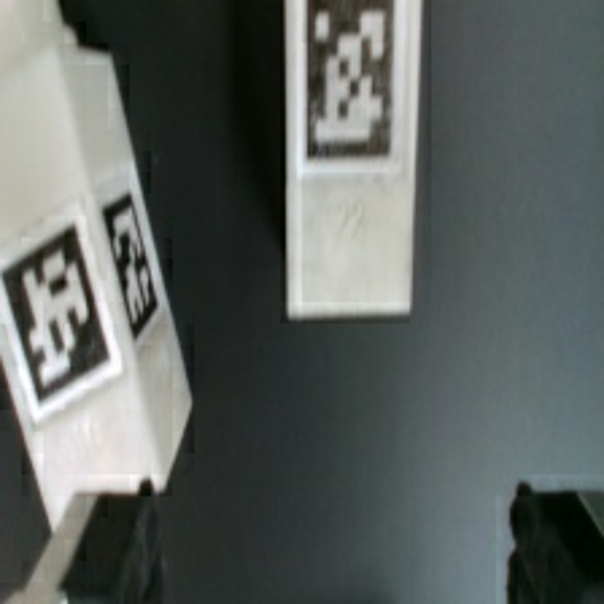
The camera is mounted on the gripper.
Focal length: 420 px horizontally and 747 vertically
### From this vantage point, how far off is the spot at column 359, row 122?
97 mm

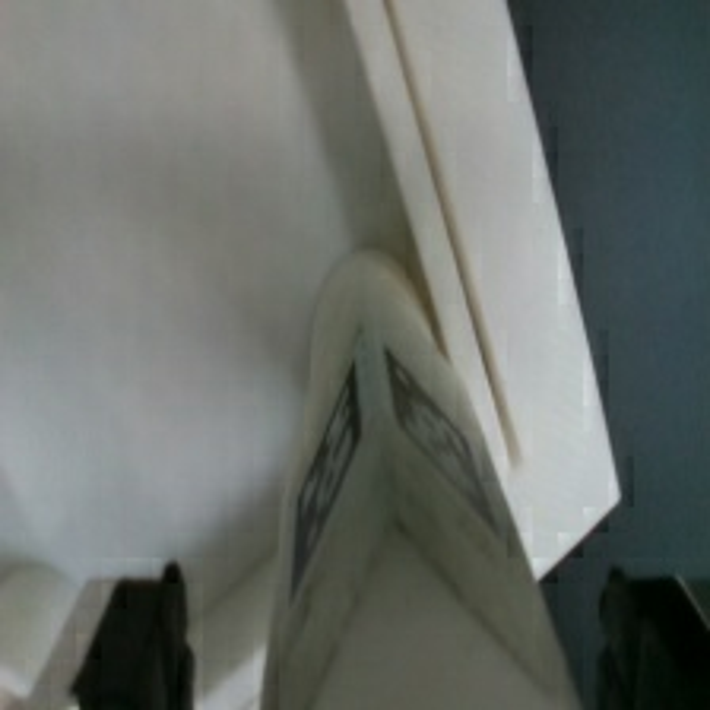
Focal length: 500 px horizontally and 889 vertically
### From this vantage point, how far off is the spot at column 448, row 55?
105 mm

